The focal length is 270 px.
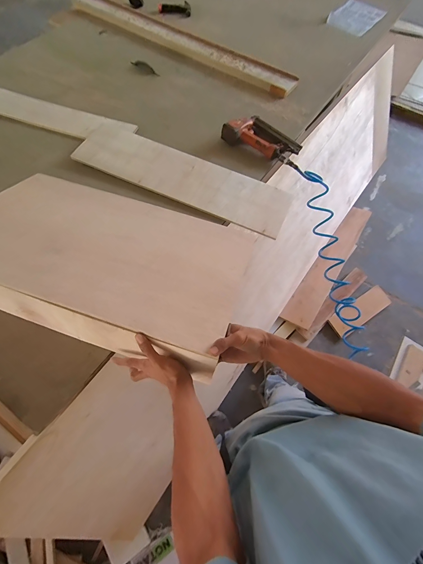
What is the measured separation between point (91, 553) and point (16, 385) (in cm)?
89.4

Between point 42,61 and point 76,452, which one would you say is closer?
point 76,452

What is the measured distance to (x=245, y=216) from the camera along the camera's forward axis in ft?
2.58

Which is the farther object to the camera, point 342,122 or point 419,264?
point 419,264

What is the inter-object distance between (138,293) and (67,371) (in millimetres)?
243

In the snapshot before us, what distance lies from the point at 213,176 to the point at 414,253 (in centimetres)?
136.8

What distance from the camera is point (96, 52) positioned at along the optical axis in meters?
1.11

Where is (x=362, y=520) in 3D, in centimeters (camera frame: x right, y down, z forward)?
(12.6, 20.0, 23.0)

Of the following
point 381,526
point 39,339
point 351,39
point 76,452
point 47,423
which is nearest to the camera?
point 381,526

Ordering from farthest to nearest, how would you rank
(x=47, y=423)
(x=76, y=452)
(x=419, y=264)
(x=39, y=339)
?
(x=419, y=264)
(x=76, y=452)
(x=39, y=339)
(x=47, y=423)

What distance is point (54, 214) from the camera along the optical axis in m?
0.70

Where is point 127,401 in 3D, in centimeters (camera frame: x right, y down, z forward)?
(-27.0, 38.5, 87.8)

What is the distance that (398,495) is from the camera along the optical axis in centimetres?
23.8

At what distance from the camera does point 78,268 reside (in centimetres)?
59.4

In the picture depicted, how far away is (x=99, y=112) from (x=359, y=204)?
1541 mm

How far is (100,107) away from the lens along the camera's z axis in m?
1.00

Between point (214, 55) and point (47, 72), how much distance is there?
0.65 meters

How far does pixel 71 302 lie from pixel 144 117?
31.66 inches

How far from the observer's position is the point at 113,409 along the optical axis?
84.6 cm

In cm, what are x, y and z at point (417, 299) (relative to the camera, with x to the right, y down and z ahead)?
(111.6, 9.5, 148.7)

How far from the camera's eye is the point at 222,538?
0.31 meters

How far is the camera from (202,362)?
0.52m

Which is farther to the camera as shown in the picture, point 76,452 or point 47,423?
point 76,452
